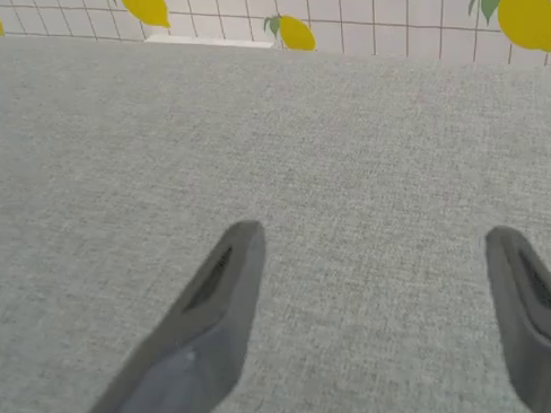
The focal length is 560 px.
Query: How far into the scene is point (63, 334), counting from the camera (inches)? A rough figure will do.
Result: Approximately 6 inches.
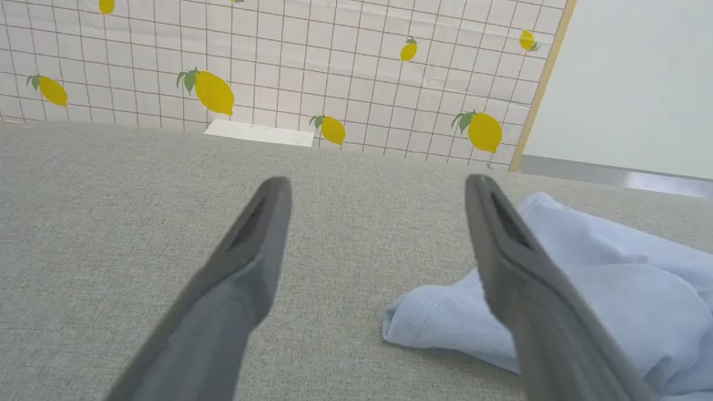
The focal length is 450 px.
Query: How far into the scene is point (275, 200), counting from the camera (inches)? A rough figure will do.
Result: Approximately 4 inches.
